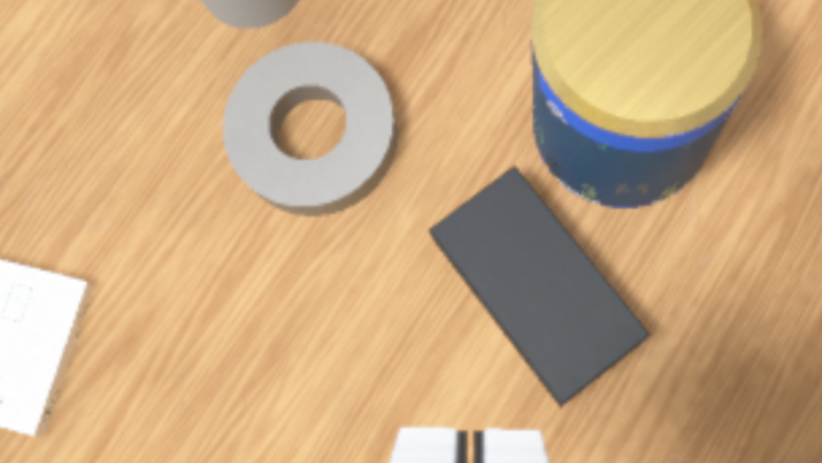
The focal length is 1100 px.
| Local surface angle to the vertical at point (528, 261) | 90° |
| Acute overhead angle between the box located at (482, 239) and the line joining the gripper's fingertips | 52° |
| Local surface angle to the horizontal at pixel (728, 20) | 0° |
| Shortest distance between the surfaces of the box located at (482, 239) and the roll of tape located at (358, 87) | 0.033 meters |
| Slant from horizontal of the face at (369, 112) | 0° |
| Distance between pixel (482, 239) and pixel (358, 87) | 0.082 meters |
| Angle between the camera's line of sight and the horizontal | 77° |
